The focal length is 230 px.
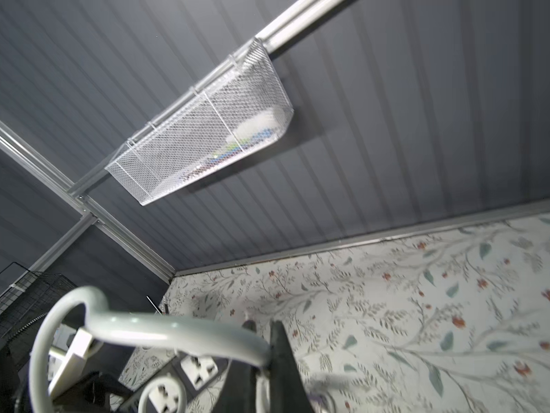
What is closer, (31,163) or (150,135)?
(150,135)

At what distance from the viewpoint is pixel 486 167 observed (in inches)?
16.80

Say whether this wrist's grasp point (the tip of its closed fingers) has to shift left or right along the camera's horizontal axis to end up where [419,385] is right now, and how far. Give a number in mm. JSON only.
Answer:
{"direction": "right", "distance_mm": 212}

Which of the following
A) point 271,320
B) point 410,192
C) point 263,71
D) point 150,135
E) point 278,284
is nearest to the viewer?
point 263,71

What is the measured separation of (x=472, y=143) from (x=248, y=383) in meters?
0.505

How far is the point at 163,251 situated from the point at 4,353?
662 mm

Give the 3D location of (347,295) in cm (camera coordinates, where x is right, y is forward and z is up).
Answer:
(15.1, 49.7, -17.5)

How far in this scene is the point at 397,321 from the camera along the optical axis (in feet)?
1.370

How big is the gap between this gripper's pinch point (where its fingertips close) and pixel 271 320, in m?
0.503

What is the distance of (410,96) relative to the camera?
37.8 cm

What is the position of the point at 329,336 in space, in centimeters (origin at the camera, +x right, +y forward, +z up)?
(10.6, 46.0, -23.7)

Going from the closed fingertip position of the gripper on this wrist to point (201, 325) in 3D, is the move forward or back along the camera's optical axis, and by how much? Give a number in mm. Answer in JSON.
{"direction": "back", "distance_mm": 28}

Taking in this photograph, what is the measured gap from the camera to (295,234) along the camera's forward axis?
0.662m

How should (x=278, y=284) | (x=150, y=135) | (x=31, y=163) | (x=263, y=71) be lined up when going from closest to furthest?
(x=263, y=71) → (x=150, y=135) → (x=278, y=284) → (x=31, y=163)

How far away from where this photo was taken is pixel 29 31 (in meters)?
0.452

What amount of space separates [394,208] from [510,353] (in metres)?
0.275

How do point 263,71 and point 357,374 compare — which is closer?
point 263,71

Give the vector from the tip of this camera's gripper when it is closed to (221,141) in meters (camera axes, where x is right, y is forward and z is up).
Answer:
(-0.093, 0.314, 0.158)

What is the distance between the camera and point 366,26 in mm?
335

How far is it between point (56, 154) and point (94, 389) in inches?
27.15

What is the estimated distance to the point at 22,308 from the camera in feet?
2.009

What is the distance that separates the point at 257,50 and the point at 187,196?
0.438 metres

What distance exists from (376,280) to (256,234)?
1.151 ft

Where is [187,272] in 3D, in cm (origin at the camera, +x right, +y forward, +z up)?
(-34.9, 91.2, -24.5)

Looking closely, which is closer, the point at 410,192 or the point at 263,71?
the point at 263,71

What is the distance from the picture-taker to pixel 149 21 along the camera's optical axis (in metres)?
0.394

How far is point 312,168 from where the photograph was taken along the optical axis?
507 millimetres
